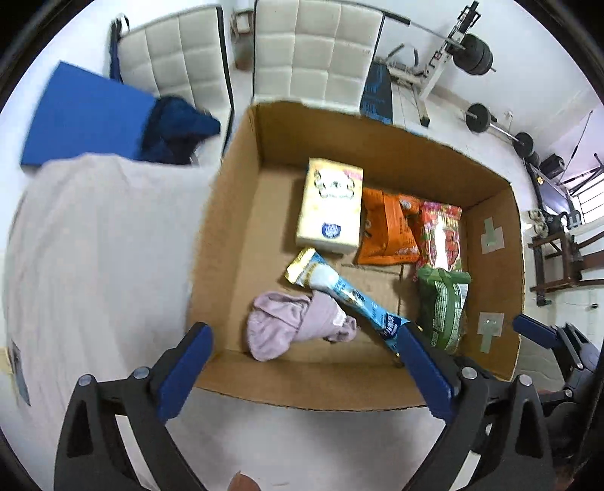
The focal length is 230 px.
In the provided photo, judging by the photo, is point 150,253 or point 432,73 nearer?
point 150,253

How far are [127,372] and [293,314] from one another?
0.240m

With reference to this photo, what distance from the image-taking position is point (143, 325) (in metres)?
0.225

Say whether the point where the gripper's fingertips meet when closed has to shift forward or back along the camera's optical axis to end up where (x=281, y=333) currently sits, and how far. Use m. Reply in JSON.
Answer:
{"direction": "forward", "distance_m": 0.070}

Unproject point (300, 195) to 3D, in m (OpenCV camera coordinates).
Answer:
(-0.004, -0.070, 0.275)

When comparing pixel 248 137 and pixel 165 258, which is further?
pixel 165 258

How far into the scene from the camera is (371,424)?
228 millimetres

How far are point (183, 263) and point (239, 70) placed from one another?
174.6 cm

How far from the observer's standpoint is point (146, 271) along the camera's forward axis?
239 millimetres

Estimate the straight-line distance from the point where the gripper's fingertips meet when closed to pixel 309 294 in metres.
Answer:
0.122

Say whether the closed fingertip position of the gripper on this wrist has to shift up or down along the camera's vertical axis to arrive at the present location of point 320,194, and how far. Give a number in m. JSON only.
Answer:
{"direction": "up", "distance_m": 0.095}

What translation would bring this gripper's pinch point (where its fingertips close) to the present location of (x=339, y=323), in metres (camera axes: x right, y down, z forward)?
(0.034, 0.031, 0.084)

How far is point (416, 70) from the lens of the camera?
1234mm

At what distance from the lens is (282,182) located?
276 millimetres

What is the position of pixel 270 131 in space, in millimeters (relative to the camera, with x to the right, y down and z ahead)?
(-36, -134, 227)

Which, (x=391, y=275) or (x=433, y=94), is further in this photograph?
(x=433, y=94)

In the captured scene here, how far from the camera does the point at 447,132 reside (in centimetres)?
133.7

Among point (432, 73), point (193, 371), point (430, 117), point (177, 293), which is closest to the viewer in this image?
point (193, 371)

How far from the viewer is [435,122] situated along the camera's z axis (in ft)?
4.408

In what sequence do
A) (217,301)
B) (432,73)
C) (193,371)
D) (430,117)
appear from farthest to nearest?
(430,117) > (432,73) > (217,301) > (193,371)

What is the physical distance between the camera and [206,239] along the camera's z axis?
0.535 ft

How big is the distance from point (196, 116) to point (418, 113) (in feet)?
5.000

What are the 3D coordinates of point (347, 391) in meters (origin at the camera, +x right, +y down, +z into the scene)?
(0.036, 0.115, 0.167)

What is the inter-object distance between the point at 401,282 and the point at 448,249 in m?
0.074

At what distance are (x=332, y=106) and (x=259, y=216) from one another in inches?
27.05

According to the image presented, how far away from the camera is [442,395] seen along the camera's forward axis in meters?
0.061

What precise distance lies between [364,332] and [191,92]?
0.867 metres
